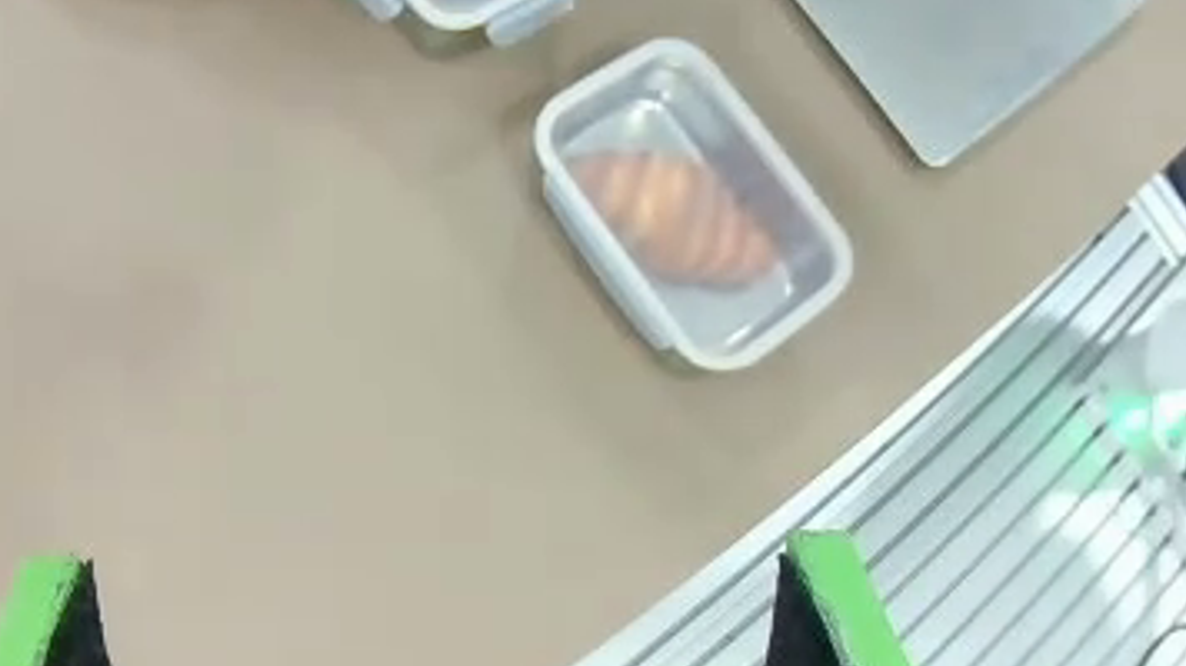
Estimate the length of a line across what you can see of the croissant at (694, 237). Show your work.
Physical span ≈ 11.1 cm
Opposite edges: (622, 155), (738, 288)
Apparent span = √((738 - 622)² + (288 - 155)²) = 176 px
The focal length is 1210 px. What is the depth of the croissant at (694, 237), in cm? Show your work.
Depth = focal length · physical span / apparent span = 1210 · 11.1 / 176 = 76.3 cm
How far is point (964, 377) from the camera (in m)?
0.895
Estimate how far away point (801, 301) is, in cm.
69.4
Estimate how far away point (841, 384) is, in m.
0.731
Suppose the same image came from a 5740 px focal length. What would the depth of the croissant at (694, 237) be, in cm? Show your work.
Depth = focal length · physical span / apparent span = 5740 · 11.1 / 176 = 362.0 cm
